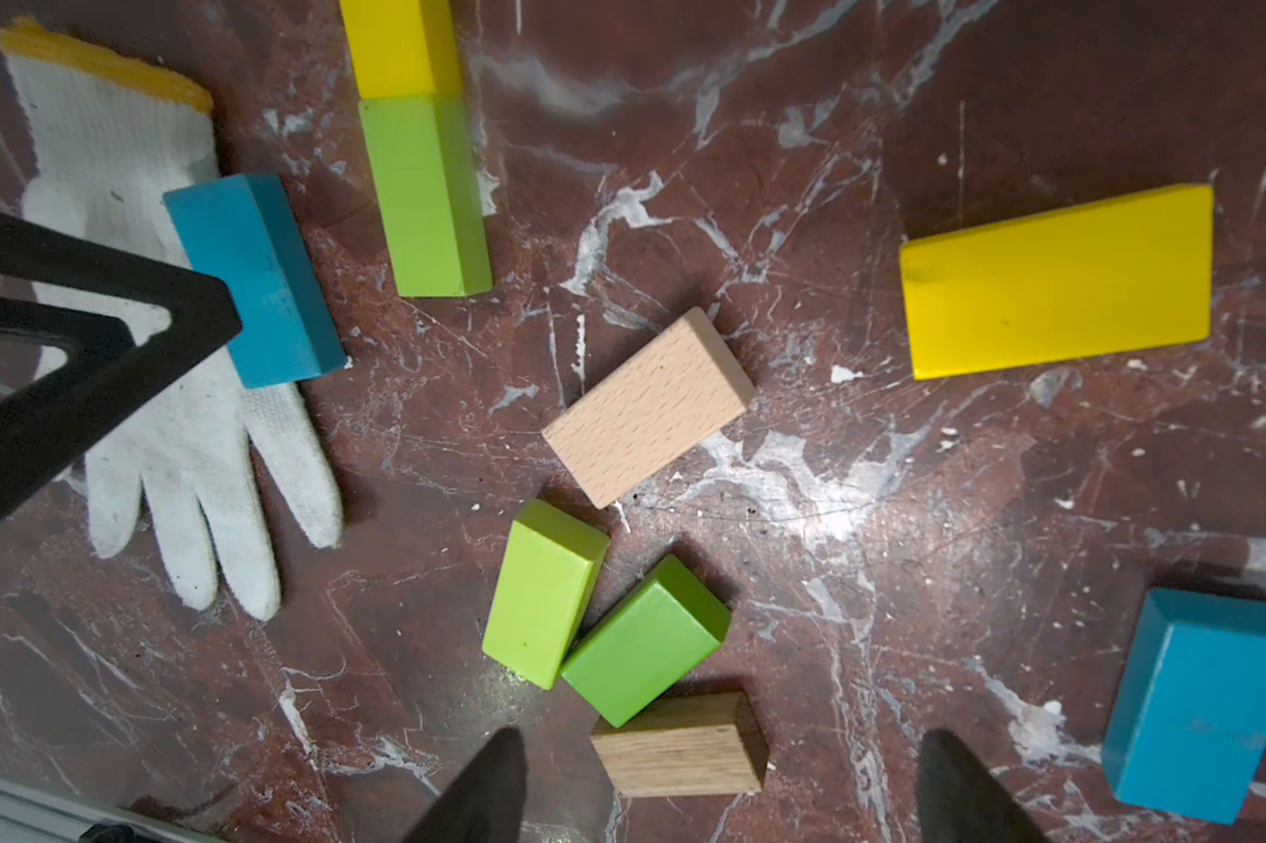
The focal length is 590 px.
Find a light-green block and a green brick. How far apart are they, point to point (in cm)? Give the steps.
Light-green block: at (554, 549), depth ≈ 19.3 cm
Green brick: at (660, 633), depth ≈ 19.3 cm
Gap in the image plane ≈ 4.3 cm
Depth gap = 19.3 - 19.3 = 0.0 cm
Straight-line distance = sqrt(gap in the image plane^2 + depth gap^2) = sqrt(4.3^2 + 0.0^2) = 4.3 cm
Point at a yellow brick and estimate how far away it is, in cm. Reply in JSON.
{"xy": [390, 7], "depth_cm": 15.0}
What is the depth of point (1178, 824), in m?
0.184
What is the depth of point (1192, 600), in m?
0.156
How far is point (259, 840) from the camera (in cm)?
34.8
